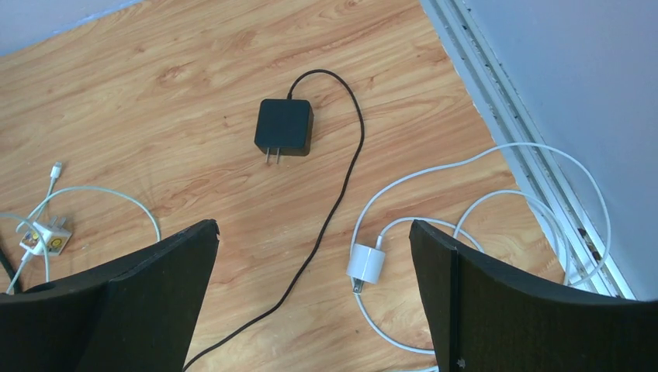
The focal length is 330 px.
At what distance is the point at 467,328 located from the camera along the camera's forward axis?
90 millimetres

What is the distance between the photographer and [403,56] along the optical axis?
431 mm

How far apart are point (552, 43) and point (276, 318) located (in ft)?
1.396

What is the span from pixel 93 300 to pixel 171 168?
1.304ft

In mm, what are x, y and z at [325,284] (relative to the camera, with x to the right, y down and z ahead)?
(-1, 112, 373)

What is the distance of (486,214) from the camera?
36.8 centimetres

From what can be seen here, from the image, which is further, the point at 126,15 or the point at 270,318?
the point at 126,15

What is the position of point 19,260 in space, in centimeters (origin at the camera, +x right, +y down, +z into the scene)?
(-39.9, 9.9, 43.1)

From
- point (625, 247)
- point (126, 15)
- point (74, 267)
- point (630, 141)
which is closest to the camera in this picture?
point (630, 141)

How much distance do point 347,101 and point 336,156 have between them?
76mm

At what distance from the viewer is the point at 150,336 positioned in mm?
94

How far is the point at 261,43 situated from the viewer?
0.466m

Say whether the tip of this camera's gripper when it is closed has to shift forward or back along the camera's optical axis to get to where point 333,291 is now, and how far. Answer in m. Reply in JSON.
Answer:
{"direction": "forward", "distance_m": 0.220}

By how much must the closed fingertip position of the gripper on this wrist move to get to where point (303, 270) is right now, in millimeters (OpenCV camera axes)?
(-19, 79, 231)

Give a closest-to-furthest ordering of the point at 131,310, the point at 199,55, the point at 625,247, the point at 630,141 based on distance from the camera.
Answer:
1. the point at 131,310
2. the point at 630,141
3. the point at 625,247
4. the point at 199,55

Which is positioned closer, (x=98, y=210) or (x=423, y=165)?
(x=423, y=165)

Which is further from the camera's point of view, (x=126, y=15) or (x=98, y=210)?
(x=126, y=15)

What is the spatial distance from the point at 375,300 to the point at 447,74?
11.32 inches

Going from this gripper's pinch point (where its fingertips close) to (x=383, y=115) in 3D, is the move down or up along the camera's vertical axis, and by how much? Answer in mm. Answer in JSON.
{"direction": "up", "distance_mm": 105}

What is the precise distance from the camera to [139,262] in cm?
9.3

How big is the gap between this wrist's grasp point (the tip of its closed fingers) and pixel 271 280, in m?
0.256

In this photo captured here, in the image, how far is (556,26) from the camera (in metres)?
0.342

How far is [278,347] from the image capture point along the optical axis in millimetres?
363

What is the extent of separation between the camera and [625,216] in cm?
34.3

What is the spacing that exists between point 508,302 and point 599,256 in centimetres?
38.8

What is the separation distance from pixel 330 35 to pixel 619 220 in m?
0.403

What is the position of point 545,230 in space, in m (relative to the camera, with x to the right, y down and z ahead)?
(0.237, 0.050, 0.358)
